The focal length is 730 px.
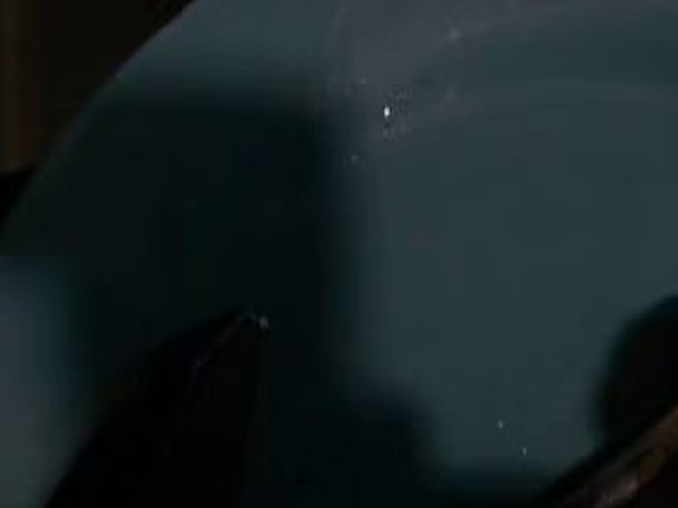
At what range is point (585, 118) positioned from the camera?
117 millimetres

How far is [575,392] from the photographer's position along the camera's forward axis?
0.108 metres

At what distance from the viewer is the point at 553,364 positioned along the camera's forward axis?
110 millimetres

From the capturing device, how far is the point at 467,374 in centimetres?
11.3

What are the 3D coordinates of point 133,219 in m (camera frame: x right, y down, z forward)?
(-0.032, -0.005, 0.118)

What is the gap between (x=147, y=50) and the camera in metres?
0.116

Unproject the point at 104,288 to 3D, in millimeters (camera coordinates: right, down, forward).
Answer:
(-36, 5, 117)

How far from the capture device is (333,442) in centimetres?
11.3

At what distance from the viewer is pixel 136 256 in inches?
4.64

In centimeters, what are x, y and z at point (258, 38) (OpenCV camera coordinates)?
(-1.2, -3.4, 11.6)

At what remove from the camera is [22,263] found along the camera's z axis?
0.377 feet

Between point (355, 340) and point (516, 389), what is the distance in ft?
0.086

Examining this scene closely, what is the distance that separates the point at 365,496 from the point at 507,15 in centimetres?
7.8

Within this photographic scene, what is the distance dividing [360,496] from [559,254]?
48mm

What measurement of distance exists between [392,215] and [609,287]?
3.6 cm

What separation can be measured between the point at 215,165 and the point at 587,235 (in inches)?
2.37

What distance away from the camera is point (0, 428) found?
0.112 metres
